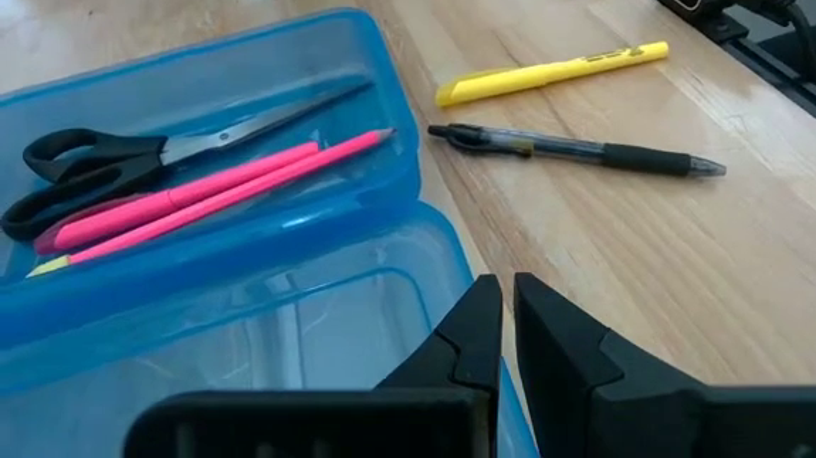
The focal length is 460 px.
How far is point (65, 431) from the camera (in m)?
0.170
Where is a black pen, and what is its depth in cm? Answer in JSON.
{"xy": [582, 151], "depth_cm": 22.3}
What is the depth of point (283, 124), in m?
0.263
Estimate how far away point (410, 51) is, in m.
0.296
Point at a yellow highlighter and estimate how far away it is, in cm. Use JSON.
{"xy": [552, 74], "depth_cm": 25.8}
